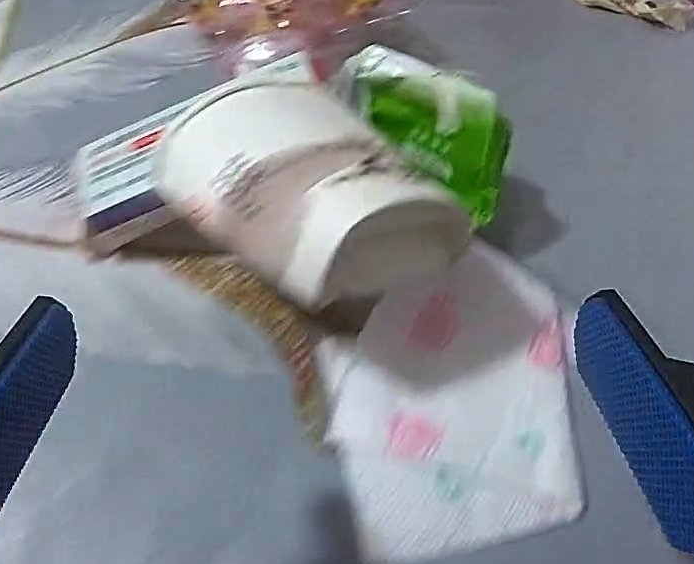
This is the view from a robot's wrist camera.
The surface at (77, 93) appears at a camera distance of 28 cm.
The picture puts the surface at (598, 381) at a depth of 11 cm.
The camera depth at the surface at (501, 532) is 19 cm.
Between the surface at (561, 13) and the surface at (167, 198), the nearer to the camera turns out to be the surface at (167, 198).
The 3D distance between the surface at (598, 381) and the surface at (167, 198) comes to 16 cm.
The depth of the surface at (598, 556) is 19 cm.
